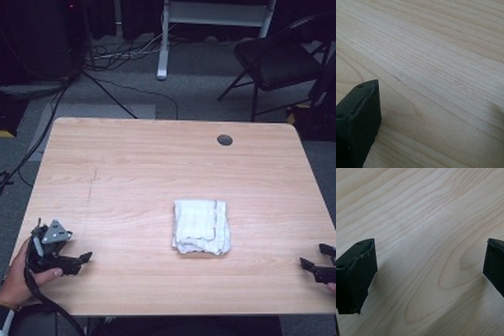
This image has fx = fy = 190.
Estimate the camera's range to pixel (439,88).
5 in
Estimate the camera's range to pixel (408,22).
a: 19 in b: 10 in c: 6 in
c
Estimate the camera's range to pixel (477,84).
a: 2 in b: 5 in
b
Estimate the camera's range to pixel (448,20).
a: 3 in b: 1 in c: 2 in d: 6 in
d
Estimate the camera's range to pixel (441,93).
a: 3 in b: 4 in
b
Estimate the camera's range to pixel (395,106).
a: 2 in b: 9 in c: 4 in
c
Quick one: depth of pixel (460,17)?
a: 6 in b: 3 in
a
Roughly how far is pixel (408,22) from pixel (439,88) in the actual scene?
2 in
